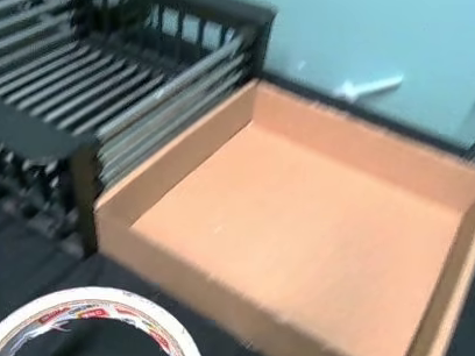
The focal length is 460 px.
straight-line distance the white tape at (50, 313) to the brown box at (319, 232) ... 8.0 inches
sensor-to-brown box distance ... 12.6 inches
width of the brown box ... 7.9 inches
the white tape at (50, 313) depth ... 7.2 inches
